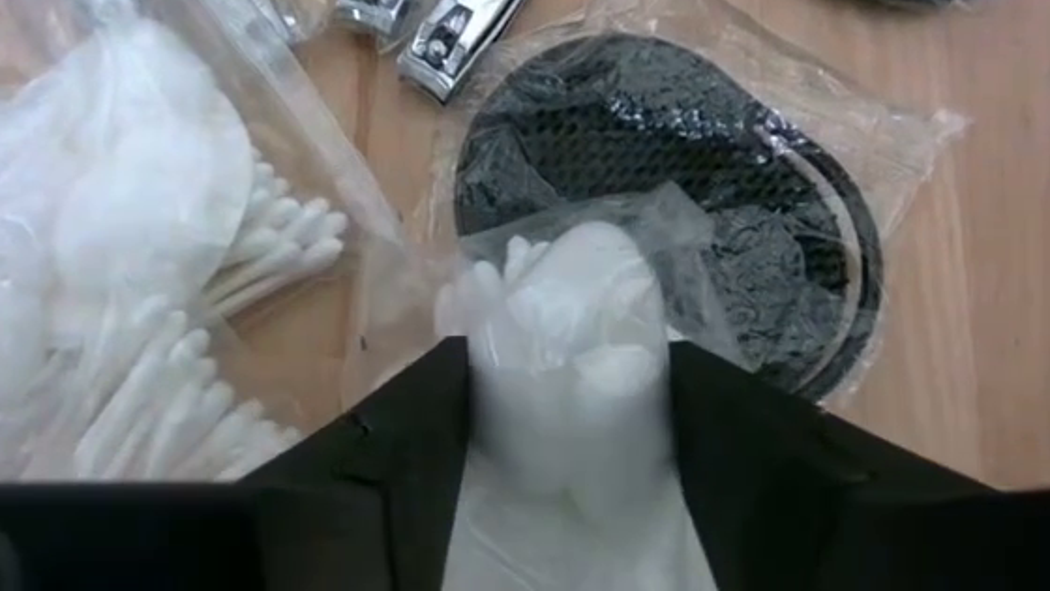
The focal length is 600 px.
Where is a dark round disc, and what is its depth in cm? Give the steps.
Position in the image: (617, 119)
Edges: (487, 101), (880, 288)
Span in the image = √((880 − 487)² + (288 − 101)²) = 435 px
Actual span ≈ 9.6 cm
Depth = focal length × actual span ÷ span in the image = 600 × 9.6 ÷ 435 = 13.2 cm
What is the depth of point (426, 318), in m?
0.129
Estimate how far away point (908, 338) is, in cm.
13.1
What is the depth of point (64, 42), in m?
0.134
